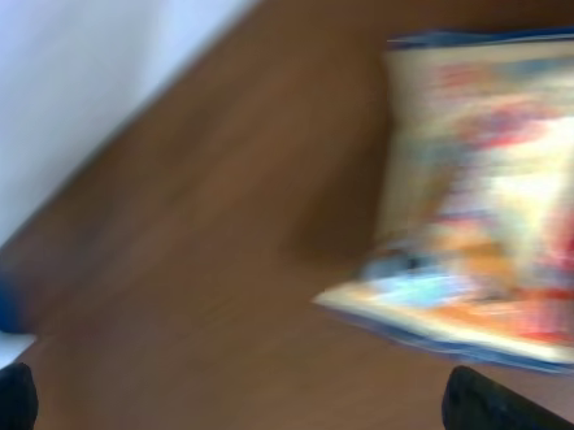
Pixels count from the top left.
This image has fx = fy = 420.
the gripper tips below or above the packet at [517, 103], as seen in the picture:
Below.
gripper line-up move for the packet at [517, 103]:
17.6 cm to the right, 3.6 cm up.
